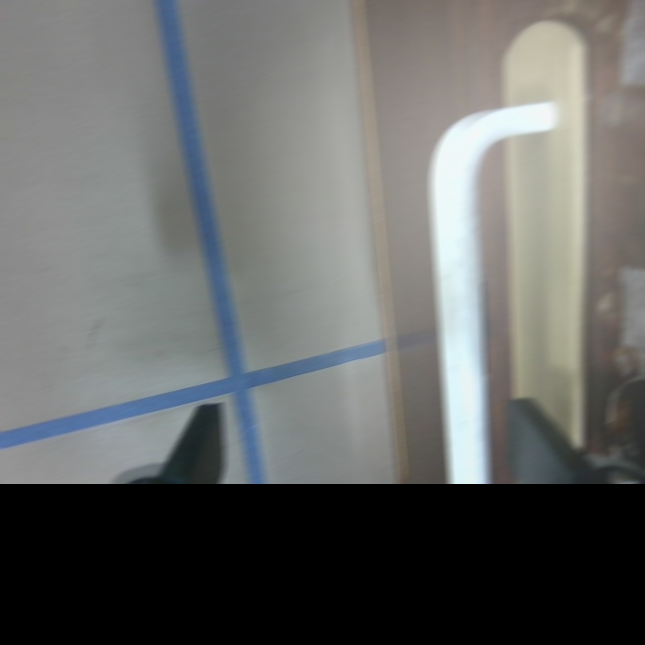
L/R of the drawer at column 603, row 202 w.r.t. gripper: right
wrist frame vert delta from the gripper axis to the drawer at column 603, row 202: 7 cm up
